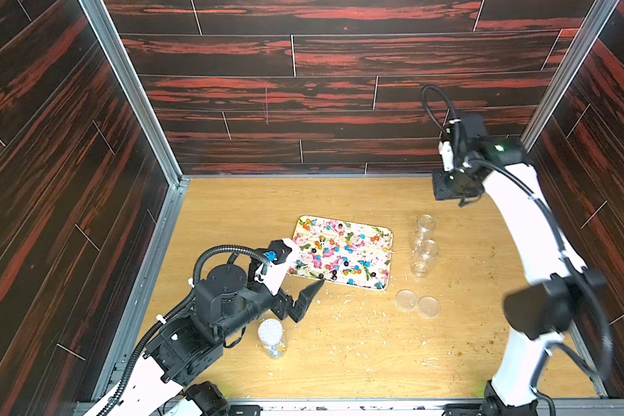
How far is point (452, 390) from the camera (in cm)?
79.9
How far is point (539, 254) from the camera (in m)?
0.491
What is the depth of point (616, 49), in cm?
81.0
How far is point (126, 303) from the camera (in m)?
0.971
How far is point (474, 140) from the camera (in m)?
0.621
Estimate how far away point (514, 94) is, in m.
1.007
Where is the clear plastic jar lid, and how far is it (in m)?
(406, 299), 0.934 m
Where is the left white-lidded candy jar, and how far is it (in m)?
(271, 332), 0.763 m
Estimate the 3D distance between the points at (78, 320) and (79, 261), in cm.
13.1
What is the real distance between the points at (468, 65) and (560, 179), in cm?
41.1
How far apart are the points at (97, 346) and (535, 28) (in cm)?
133.2
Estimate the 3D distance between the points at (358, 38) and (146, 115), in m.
0.650
